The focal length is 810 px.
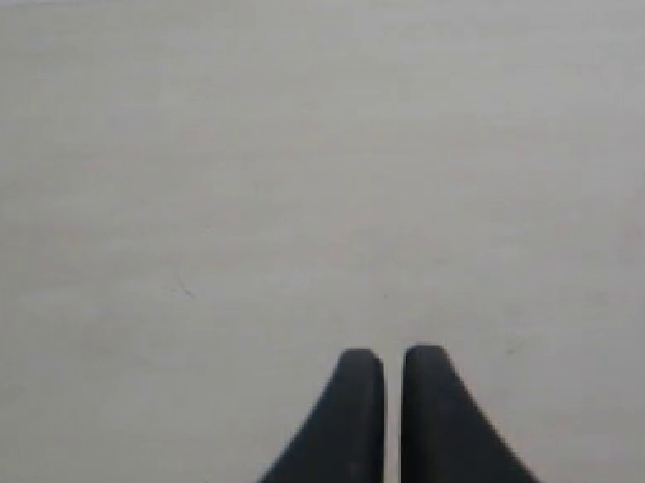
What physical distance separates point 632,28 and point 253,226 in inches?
12.28

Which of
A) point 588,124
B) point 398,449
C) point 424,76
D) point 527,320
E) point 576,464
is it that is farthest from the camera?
point 424,76

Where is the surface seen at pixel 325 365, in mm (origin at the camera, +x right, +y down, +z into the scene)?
(2, 52, 346)

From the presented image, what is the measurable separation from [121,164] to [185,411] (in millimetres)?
193

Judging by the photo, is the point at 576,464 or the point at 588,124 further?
the point at 588,124

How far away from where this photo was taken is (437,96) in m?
0.502

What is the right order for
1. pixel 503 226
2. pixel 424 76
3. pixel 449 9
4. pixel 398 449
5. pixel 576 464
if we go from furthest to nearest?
pixel 449 9 > pixel 424 76 > pixel 503 226 > pixel 576 464 > pixel 398 449

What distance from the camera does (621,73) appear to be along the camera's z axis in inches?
19.66

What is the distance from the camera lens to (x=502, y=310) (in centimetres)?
35.7

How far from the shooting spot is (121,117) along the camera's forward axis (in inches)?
20.70

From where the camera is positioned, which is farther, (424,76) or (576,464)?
(424,76)

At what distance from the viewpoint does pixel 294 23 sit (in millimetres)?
608

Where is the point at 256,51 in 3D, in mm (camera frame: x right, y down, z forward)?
(-47, -135, 578)

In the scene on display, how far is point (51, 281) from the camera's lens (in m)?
0.411

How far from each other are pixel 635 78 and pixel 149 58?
0.334m

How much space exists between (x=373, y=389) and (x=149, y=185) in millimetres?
377

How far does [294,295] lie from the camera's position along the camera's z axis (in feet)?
1.247

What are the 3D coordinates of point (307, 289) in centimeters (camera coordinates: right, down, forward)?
(-0.7, 2.2, 38.3)

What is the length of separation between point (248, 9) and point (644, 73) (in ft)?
1.009

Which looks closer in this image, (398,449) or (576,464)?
(398,449)

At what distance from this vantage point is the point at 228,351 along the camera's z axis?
14.18 inches

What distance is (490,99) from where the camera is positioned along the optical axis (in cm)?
49.2

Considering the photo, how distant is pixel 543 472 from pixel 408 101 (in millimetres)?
270
